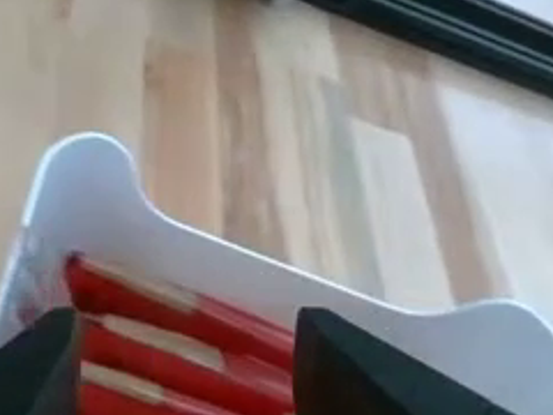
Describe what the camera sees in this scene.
A white container with several red, shiny items inside sits on a wooden surface made of light and brown strips. Two dark gripper fingers reach in from the bottom of the view. Part of a black object shows at the top right.

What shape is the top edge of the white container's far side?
Wavy, dipping between raised corners

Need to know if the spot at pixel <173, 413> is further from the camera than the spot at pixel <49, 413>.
yes

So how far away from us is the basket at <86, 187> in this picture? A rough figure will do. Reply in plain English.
23cm from the camera.

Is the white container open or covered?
It is open at the top.

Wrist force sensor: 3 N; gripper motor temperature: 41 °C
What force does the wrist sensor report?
The wrist force sensor reports 3 N.

